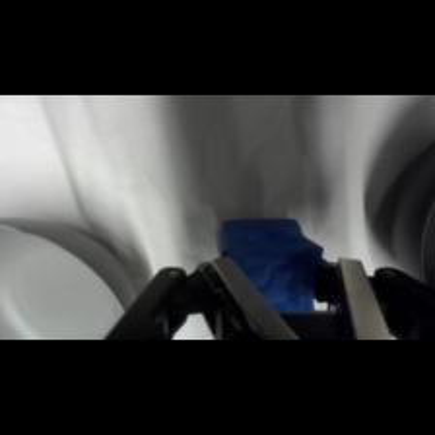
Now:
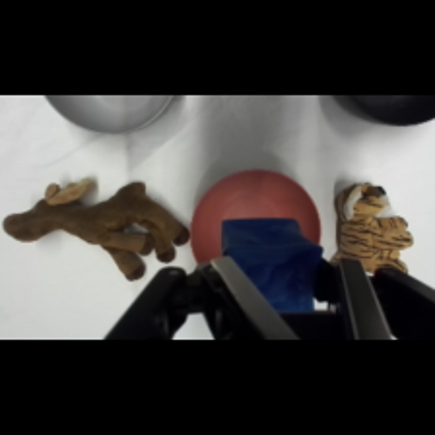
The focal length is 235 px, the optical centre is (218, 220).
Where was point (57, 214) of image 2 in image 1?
out of view
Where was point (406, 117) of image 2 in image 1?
out of view
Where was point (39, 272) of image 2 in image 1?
out of view
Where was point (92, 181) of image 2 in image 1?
out of view
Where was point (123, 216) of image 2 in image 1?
out of view
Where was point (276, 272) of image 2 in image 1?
moved
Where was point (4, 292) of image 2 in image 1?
out of view
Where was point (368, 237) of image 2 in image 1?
out of view
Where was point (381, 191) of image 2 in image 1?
out of view
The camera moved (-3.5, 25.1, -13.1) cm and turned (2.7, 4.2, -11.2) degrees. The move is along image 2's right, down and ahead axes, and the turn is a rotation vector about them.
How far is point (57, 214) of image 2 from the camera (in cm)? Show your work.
Match in image 1: out of view, so can't triangulate
Estimated depth ≈ 31.6 cm
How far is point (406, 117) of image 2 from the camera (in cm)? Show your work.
Match in image 1: out of view, so can't triangulate
Estimated depth ≈ 31.1 cm
